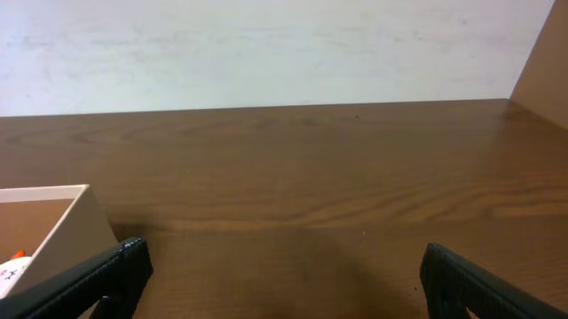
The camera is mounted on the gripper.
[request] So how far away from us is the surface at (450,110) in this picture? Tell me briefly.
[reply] Depth: 58.9 cm.
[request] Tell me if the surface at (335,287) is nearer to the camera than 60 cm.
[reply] yep
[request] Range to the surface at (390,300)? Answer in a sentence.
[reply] It's 25.4 cm away.
